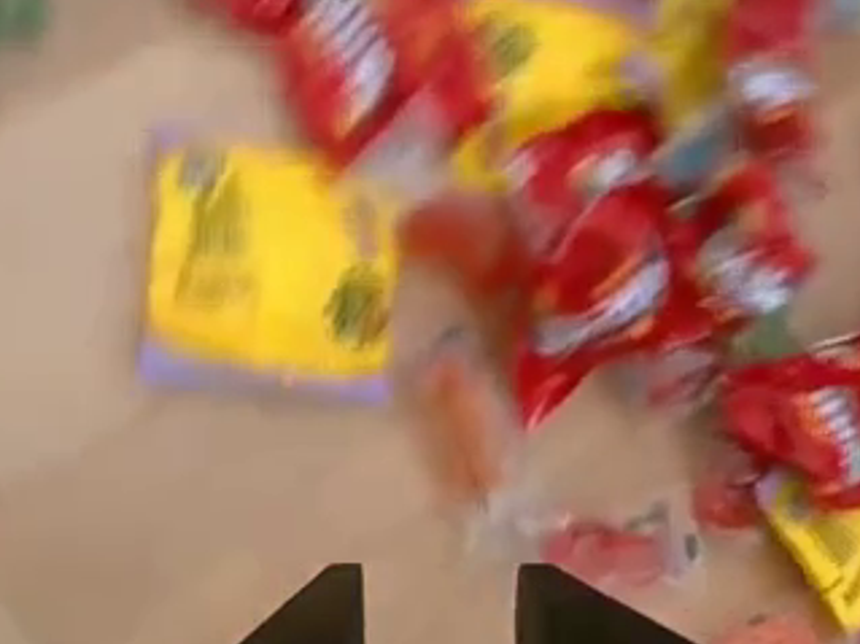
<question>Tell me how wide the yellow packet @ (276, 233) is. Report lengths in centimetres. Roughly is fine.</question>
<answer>8 cm or so.</answer>
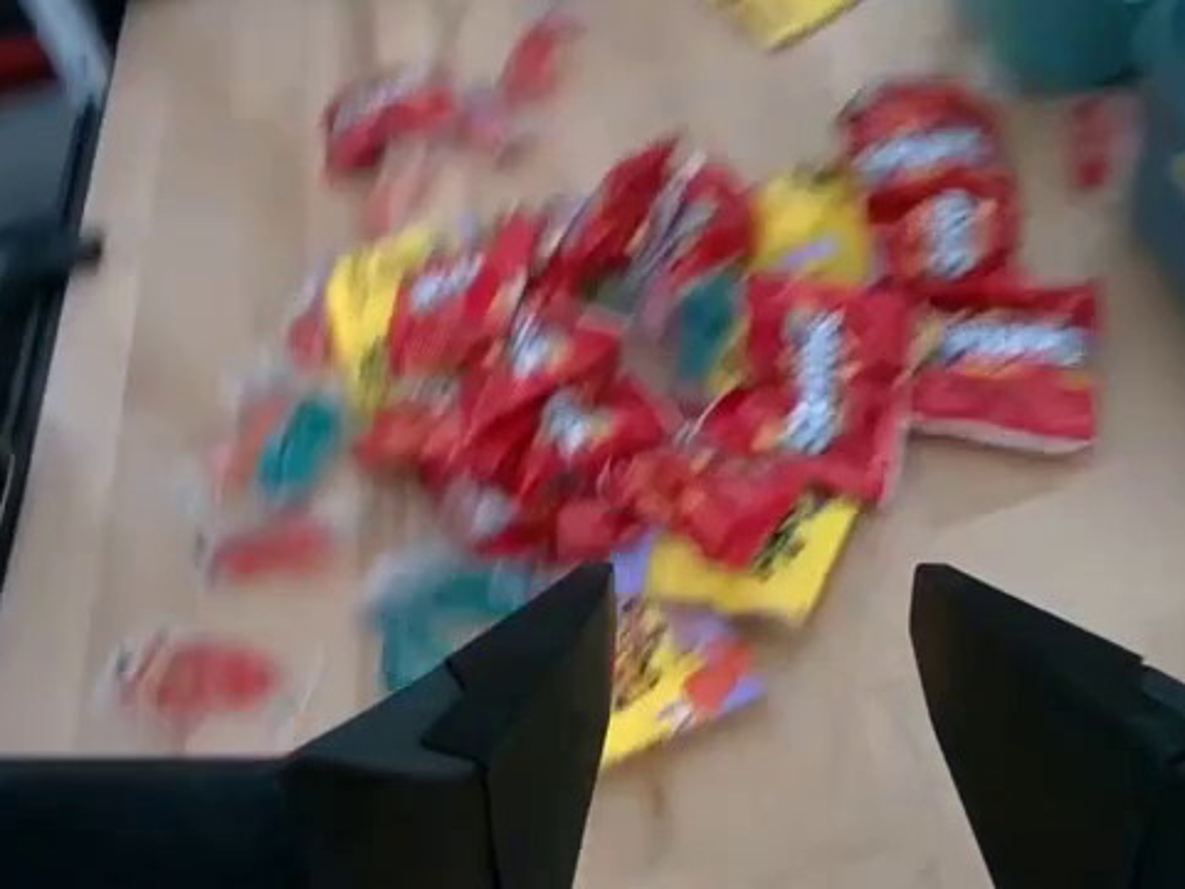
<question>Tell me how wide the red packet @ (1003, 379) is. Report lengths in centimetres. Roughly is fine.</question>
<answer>6 cm or so.</answer>
